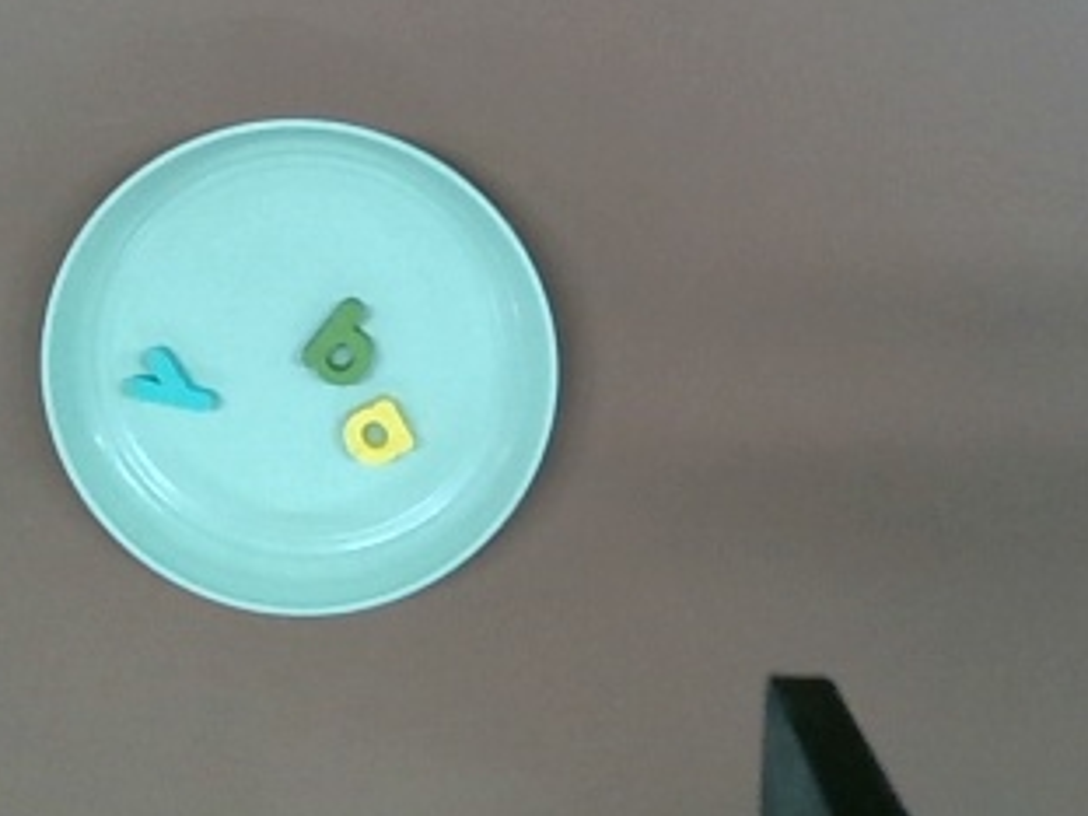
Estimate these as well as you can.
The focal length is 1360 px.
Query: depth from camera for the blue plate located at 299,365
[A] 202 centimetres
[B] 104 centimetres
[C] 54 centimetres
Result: C
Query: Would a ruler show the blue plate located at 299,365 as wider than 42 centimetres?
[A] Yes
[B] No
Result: B
